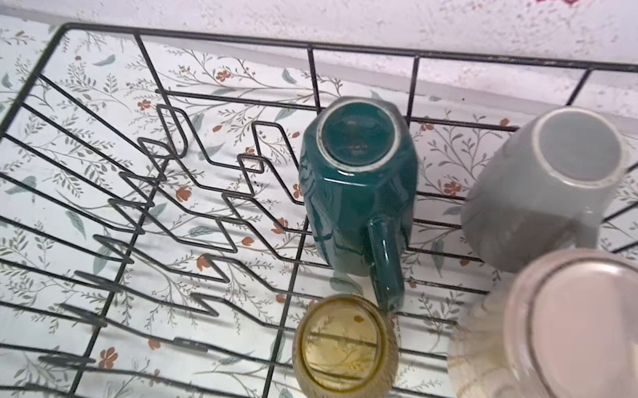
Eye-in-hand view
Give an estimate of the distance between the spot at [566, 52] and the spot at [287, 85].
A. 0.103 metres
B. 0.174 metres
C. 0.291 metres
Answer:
C
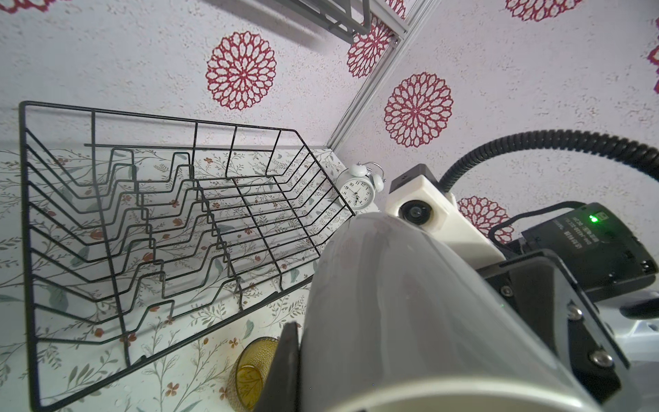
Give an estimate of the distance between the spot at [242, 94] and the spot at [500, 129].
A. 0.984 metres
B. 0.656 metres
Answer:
B
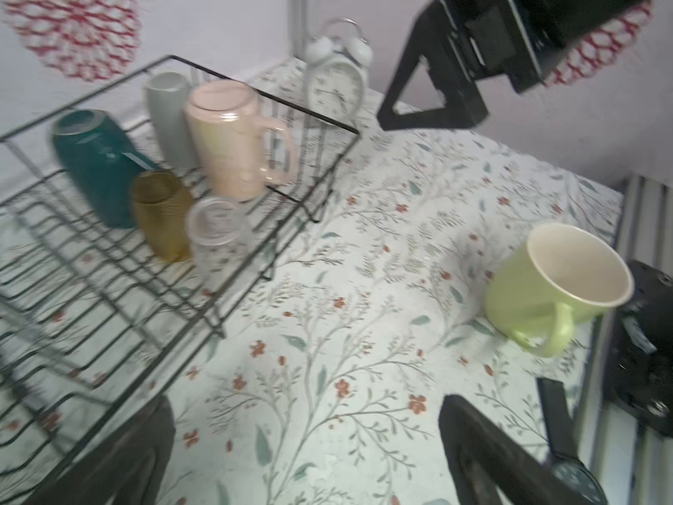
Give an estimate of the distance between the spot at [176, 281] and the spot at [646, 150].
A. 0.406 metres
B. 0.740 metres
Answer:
B
